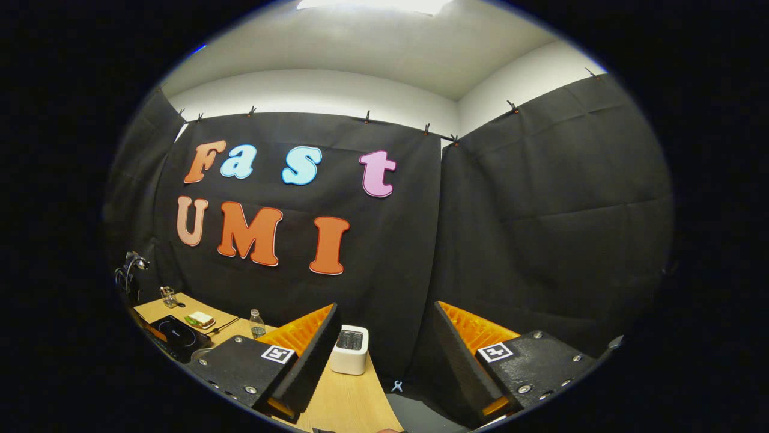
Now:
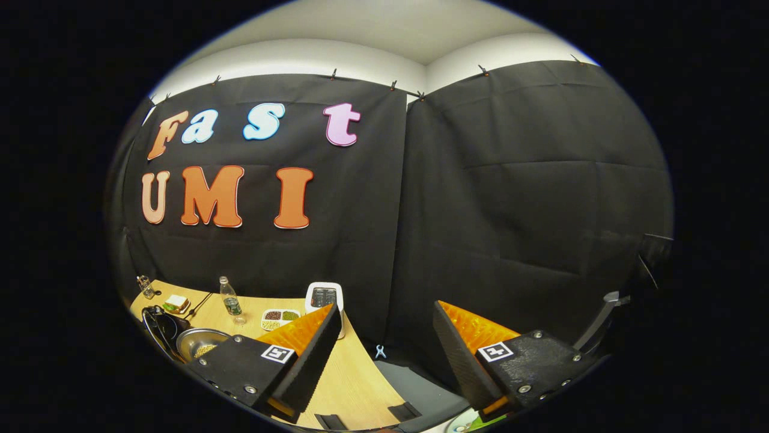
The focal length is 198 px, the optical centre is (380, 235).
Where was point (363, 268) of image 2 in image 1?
[393, 316]
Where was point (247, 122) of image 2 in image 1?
[286, 165]
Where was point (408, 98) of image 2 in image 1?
[442, 143]
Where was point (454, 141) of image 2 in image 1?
[488, 191]
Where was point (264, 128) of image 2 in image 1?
[302, 173]
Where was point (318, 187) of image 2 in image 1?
[353, 237]
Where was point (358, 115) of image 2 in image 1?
[393, 164]
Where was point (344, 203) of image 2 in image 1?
[379, 253]
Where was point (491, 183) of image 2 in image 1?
[524, 236]
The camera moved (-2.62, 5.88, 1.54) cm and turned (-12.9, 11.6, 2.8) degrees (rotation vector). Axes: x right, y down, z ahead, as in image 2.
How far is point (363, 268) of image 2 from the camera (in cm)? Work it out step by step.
Same point in image 1: (393, 316)
Lens distortion: too large to triangulate
Depth ≈ 93.4 cm
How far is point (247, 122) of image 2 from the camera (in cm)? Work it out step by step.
Same point in image 1: (286, 165)
Lens distortion: too large to triangulate
Depth ≈ 59.3 cm
